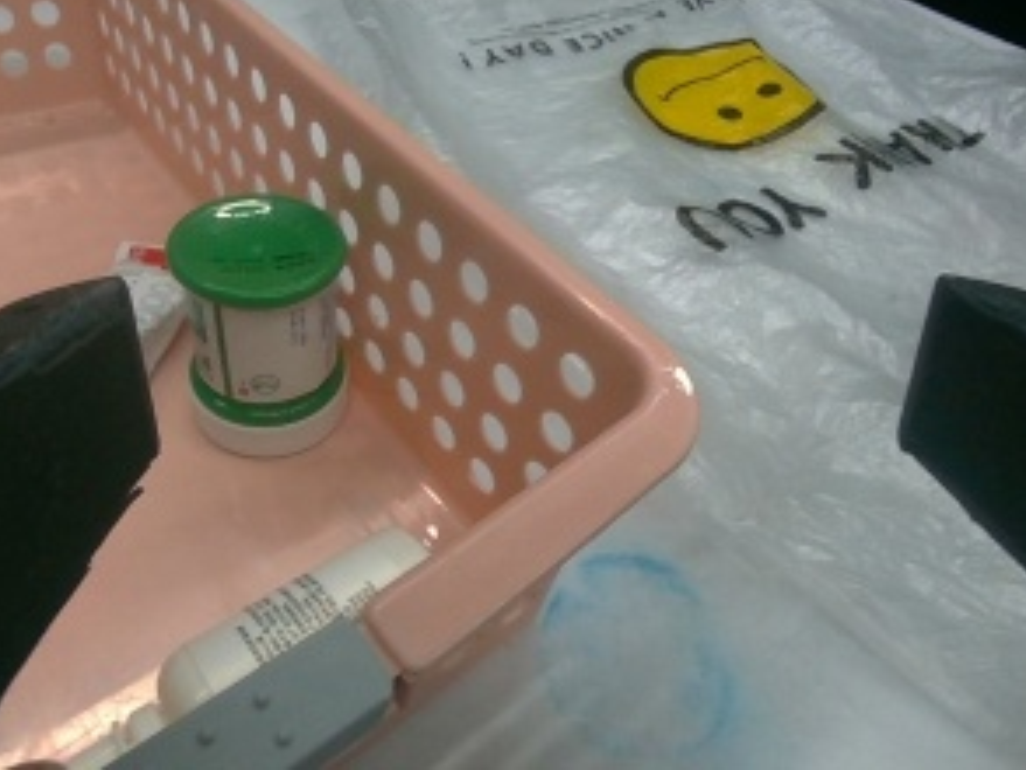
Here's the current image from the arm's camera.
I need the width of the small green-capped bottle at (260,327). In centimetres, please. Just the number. 3.2
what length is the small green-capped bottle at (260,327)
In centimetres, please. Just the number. 6.5
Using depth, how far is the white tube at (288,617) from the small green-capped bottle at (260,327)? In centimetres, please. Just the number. 6.3
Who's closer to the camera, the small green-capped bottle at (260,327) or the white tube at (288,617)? white tube
